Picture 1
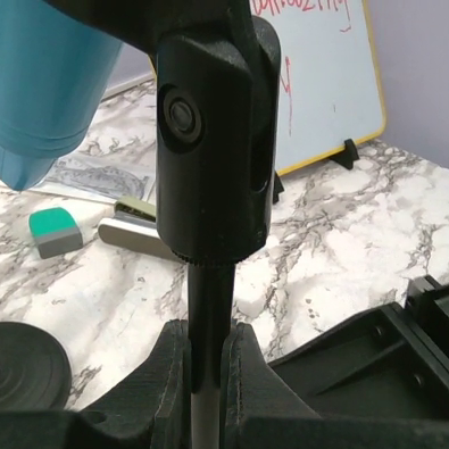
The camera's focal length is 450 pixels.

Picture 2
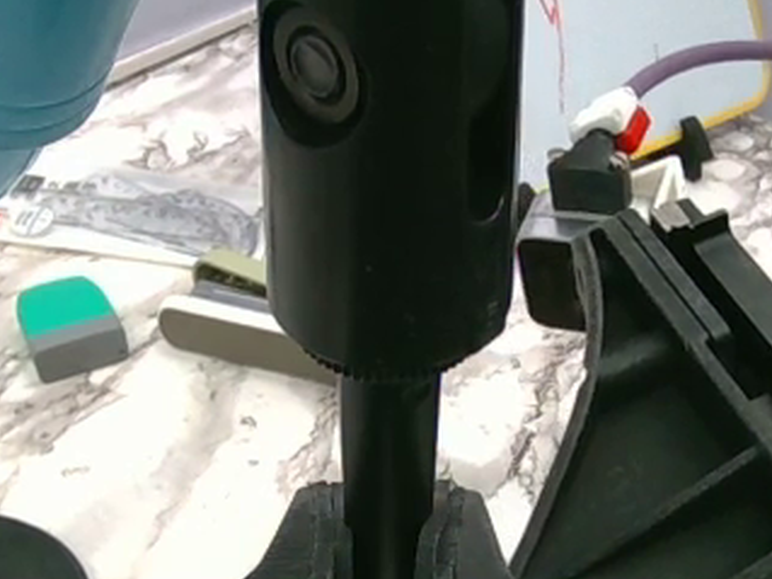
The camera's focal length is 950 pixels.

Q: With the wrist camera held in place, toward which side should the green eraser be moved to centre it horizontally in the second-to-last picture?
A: Right.
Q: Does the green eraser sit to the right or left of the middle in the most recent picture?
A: Left.
